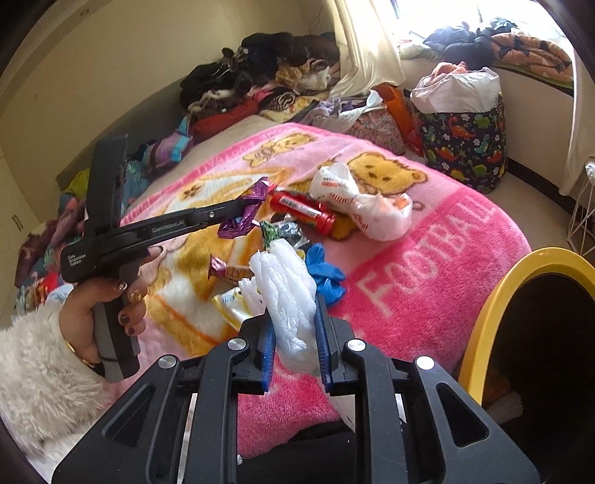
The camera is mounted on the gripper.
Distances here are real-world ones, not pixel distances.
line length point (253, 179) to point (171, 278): 293 millimeters
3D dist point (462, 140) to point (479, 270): 964 millimeters
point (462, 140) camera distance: 777 millimeters
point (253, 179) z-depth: 517 millimeters
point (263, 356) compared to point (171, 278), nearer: Point (263, 356)
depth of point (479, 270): 198 millimeters
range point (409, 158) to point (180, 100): 1848 millimeters
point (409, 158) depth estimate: 1303 millimeters
